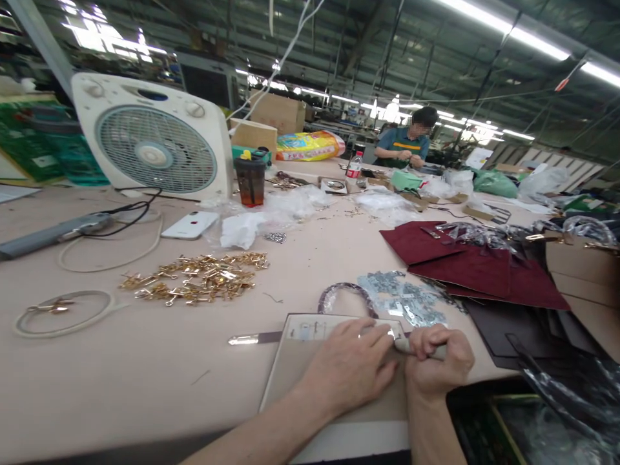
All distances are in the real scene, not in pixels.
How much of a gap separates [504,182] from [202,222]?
7.020 ft

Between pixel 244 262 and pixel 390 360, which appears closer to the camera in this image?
pixel 390 360

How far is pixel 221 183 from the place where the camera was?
26.70 inches

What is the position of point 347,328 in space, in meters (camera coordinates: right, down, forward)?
(0.062, 0.203, 0.319)

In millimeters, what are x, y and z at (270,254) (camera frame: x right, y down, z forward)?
(-91, 73, 534)

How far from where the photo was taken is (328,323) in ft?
1.128

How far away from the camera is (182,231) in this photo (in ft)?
1.905

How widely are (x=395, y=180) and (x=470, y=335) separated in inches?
37.38

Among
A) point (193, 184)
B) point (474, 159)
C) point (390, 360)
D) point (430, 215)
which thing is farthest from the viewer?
point (474, 159)

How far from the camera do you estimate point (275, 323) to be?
1.234 ft

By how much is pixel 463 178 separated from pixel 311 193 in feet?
3.971

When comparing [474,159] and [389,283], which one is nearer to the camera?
[389,283]

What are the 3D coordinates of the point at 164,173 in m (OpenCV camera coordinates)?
(-0.392, -0.219, 0.666)

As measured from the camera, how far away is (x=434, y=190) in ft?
3.531

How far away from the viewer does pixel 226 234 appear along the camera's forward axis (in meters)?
0.551

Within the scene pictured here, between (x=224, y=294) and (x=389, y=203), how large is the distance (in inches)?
29.03

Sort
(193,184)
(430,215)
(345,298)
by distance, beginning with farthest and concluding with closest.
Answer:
(430,215) > (193,184) > (345,298)

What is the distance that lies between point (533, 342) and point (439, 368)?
31.8 cm

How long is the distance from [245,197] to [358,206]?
1.415 ft

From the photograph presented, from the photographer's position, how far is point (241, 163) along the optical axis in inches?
23.87

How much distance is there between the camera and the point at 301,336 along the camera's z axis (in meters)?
0.331

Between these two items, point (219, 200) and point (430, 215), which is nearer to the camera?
point (219, 200)

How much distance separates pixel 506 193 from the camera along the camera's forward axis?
1419 millimetres
